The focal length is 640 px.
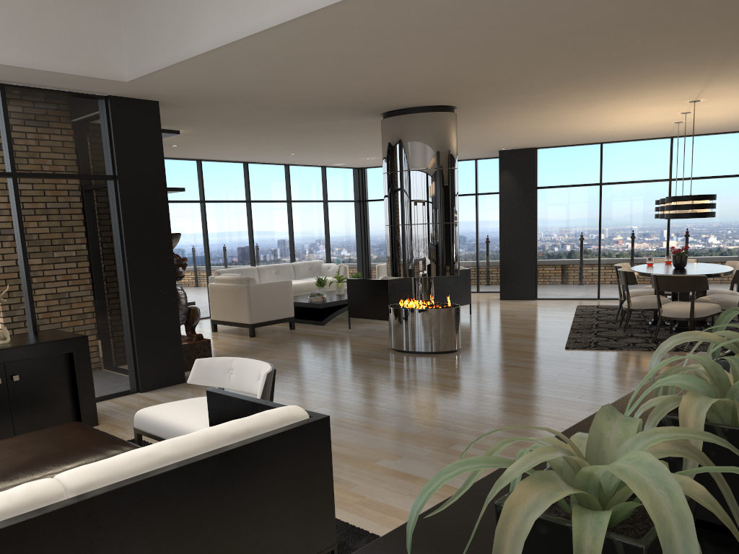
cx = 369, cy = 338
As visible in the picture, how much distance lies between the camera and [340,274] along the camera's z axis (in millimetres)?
12417

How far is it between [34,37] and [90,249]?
178cm

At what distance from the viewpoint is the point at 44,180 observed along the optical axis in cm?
542

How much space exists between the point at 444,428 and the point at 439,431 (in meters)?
0.06

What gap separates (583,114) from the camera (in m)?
7.88

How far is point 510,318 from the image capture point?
9.77m

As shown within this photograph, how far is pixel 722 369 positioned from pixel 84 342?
4.94m

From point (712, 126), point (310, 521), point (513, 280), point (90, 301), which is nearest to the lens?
point (310, 521)

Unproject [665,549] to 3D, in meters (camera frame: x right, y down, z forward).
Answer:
(0.23, 0.17, 0.50)

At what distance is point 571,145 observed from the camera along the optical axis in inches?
439

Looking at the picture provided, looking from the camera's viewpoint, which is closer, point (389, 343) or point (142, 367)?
point (142, 367)

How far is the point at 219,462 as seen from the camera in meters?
2.19

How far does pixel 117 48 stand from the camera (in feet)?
16.8

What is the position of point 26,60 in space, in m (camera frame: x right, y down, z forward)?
(-2.50, -2.03, 4.65)

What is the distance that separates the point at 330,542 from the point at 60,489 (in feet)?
3.74

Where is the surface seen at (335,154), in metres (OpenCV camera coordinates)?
(-0.58, -3.18, 11.00)

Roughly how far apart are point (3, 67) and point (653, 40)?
474 cm

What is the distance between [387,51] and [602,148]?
754 centimetres

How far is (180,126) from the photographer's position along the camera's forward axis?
7.49 m

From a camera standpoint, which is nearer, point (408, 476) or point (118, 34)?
point (408, 476)

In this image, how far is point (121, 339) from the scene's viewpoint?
6.05m

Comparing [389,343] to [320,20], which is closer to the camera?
[320,20]

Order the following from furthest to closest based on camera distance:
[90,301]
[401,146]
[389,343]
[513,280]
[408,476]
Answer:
[513,280], [389,343], [401,146], [90,301], [408,476]
